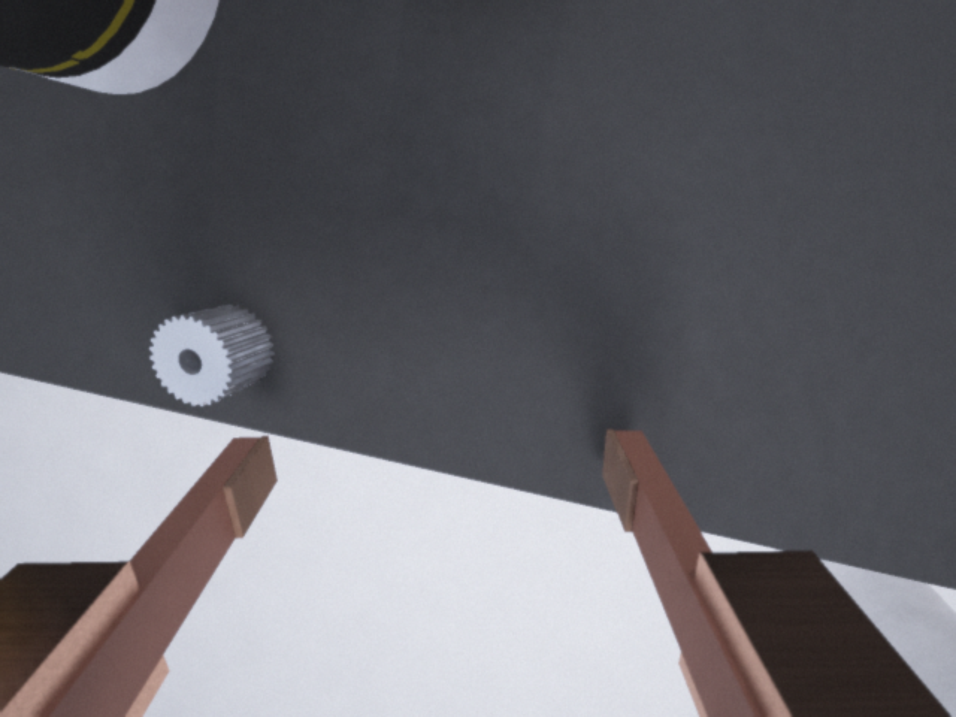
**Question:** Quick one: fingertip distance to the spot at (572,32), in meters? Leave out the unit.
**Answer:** 0.093

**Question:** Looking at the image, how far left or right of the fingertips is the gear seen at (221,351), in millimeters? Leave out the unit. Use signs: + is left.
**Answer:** 50

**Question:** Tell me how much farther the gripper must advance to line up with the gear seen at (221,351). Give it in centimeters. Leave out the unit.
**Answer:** 1.0

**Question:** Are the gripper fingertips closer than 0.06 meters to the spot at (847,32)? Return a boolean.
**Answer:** false

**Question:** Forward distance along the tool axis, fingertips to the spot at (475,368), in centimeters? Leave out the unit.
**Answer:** 1.3

